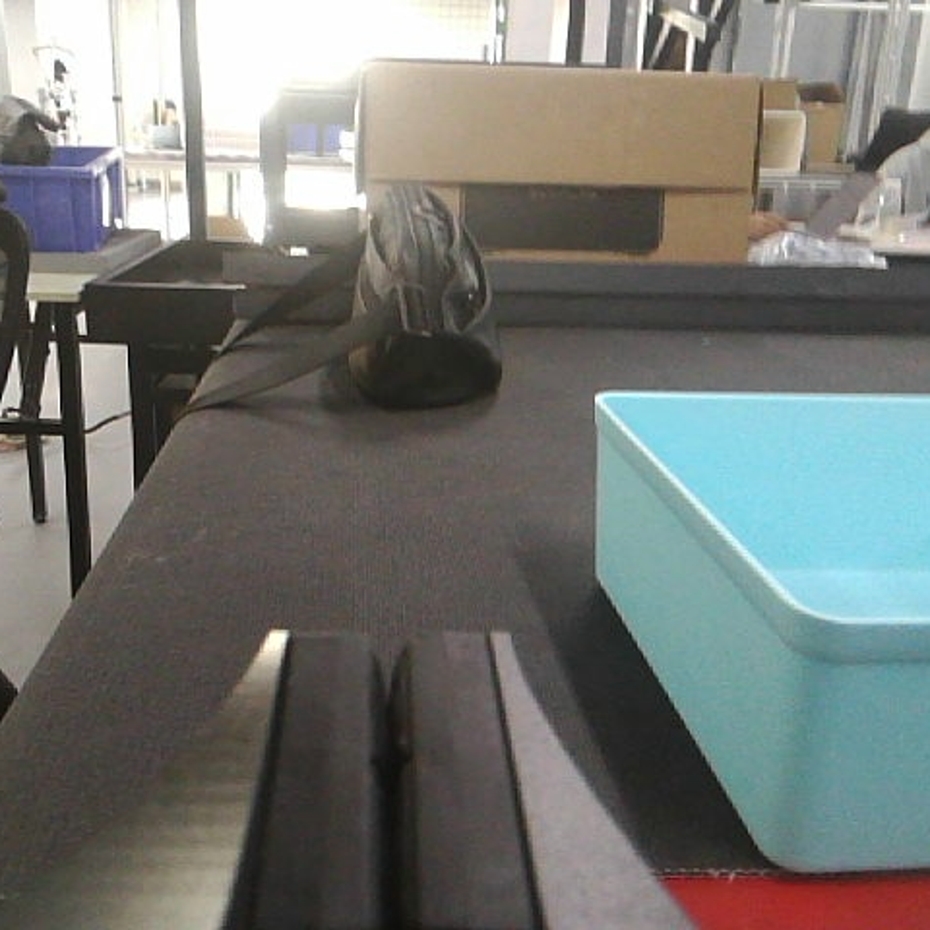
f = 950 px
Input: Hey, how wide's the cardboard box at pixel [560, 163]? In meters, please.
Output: Approximately 0.232 meters.
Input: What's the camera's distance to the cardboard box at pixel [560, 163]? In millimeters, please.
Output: Roughly 1148 millimeters.
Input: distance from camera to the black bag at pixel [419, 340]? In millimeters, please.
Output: Roughly 807 millimeters.
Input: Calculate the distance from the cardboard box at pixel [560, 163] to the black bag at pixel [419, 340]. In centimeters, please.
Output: About 45.8 centimeters apart.
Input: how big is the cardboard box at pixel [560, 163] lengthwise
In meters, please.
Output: Maybe 0.475 meters.
